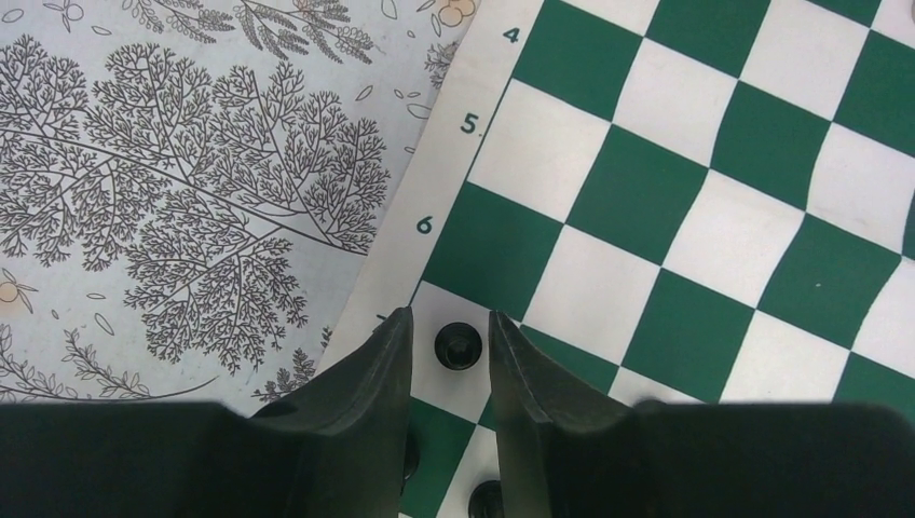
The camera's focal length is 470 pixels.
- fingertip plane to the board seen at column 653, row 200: 1.5 in.
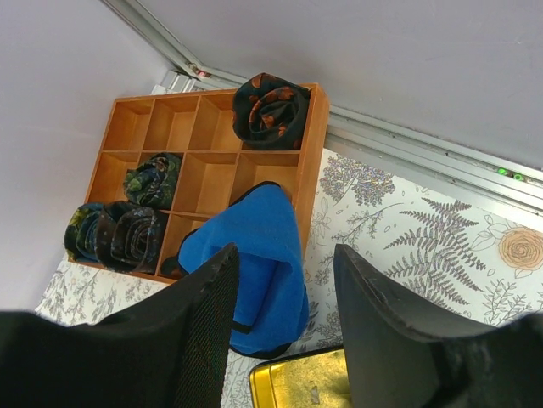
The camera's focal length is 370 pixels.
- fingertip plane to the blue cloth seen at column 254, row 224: 5.3 in.
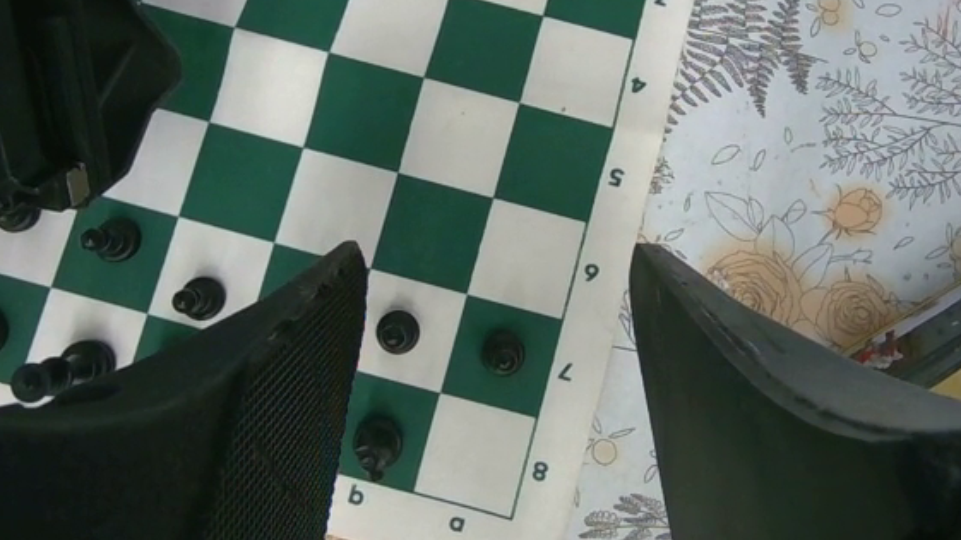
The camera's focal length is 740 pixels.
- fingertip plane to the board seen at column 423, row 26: 5.7 in.
